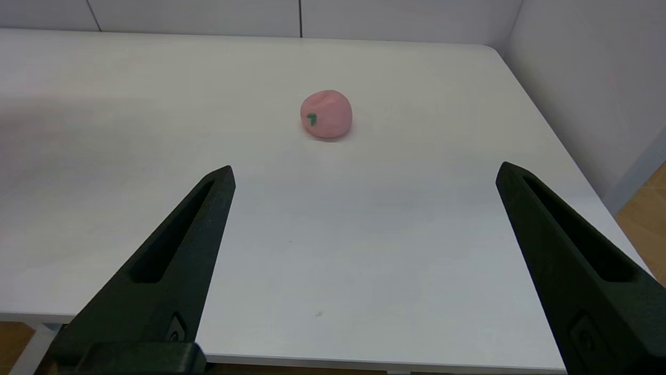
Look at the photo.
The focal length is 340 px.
- viewer distance to the peach seen at (326, 114): 409 mm
- Distance (point (245, 159), point (131, 39)): 472 mm
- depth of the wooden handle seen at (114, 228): no wooden handle visible
- camera range to point (575, 44): 456 mm
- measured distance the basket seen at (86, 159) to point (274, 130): not in frame
- table visible: yes
